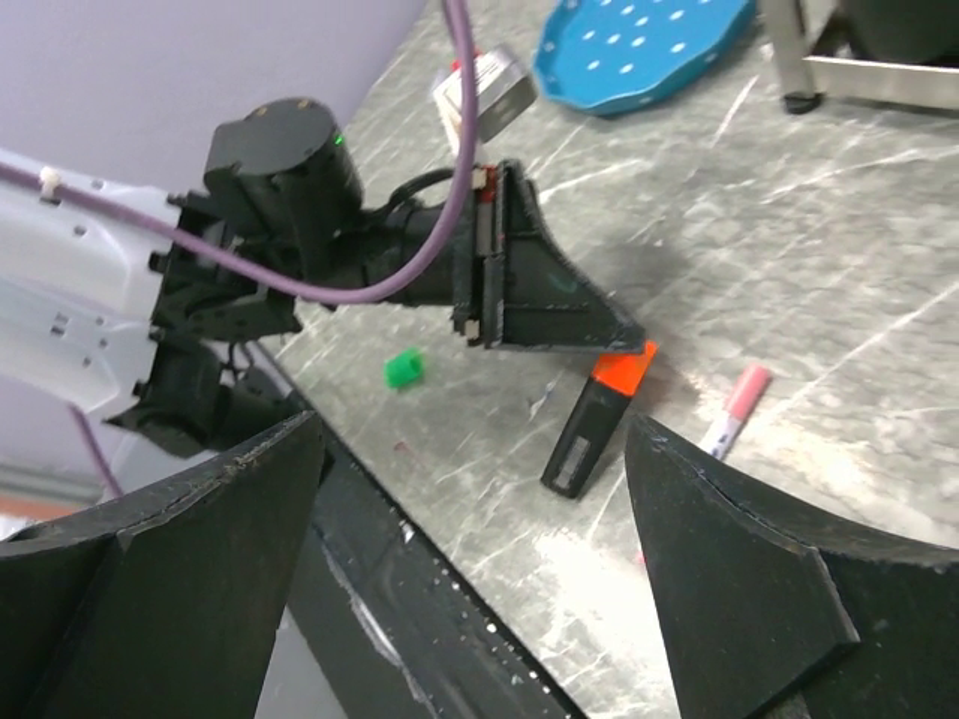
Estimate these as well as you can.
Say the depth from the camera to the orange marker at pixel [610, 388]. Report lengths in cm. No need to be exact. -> 34
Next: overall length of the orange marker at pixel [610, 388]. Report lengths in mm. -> 92
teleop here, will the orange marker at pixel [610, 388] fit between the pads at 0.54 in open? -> no
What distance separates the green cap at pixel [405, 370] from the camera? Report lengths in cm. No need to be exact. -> 48
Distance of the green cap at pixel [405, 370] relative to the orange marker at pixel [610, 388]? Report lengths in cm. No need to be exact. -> 20
